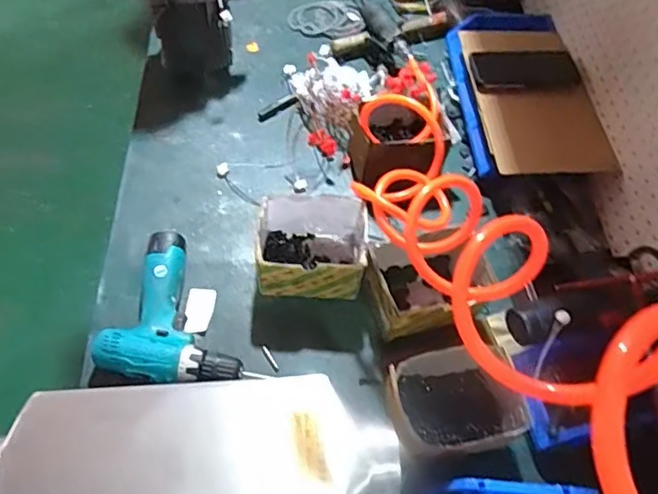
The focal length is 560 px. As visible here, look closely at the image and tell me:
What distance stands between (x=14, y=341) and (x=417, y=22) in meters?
1.327

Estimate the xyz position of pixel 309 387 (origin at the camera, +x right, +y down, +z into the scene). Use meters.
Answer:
(-0.018, 0.129, 0.511)

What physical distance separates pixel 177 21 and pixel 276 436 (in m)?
0.719

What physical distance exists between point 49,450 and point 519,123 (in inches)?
31.30

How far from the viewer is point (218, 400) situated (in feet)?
1.631

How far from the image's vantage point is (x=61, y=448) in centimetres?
47.6

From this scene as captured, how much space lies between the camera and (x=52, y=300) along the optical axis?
1.561m

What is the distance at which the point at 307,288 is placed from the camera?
0.756m

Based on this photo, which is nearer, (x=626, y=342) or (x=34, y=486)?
(x=626, y=342)

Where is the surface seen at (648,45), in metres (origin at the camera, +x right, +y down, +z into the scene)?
(0.432, -0.272, 0.767)

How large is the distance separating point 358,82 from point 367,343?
516 millimetres

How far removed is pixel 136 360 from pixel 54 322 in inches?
41.12

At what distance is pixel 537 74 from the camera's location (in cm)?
90.5

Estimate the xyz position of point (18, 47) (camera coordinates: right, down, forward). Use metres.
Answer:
(-1.150, -0.737, 2.021)

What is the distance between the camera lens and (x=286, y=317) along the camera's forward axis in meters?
0.770

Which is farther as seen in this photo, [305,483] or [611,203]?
[611,203]

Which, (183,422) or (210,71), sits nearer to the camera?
(183,422)

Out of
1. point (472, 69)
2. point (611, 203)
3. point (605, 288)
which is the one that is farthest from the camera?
point (472, 69)

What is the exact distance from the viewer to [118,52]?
205.6cm

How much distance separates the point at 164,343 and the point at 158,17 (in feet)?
1.778

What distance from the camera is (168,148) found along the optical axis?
931 millimetres

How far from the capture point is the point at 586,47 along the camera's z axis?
934 millimetres

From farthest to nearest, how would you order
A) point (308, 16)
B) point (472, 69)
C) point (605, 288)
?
point (308, 16) > point (472, 69) > point (605, 288)
